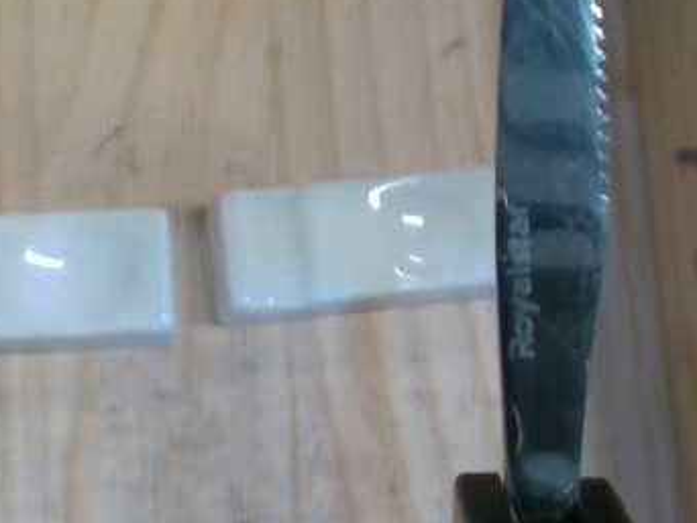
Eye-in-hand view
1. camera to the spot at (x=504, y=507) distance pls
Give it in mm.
164mm.
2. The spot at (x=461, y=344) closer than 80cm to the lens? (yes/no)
Yes.
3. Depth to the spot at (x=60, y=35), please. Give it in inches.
12.7in.
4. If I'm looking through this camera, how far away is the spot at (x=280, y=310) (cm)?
30.6cm.
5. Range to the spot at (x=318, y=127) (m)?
0.328m.
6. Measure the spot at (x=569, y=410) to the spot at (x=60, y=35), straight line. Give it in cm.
20.5cm.
